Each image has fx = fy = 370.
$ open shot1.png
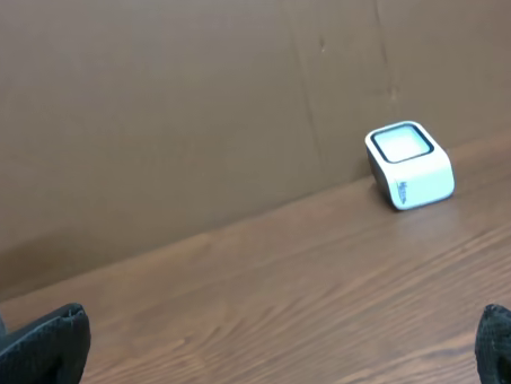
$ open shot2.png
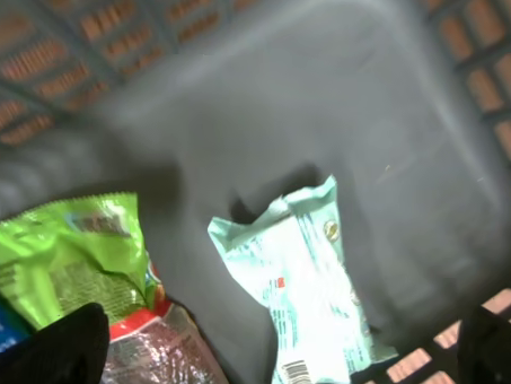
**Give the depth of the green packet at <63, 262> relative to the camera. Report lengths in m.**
0.209 m.

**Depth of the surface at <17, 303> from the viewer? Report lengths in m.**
0.211 m.

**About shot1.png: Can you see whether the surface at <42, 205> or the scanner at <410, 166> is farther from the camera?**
The surface at <42, 205>.

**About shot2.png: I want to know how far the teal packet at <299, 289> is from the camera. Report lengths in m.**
0.195 m.

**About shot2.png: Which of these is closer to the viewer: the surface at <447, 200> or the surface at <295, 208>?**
The surface at <295, 208>.

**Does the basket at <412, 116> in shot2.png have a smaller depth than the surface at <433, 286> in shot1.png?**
Yes.

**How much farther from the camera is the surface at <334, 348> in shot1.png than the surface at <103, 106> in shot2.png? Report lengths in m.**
0.109 m.

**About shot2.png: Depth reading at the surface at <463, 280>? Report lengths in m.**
0.234 m.

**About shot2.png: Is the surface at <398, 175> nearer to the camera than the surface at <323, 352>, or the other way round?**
The surface at <323, 352>.

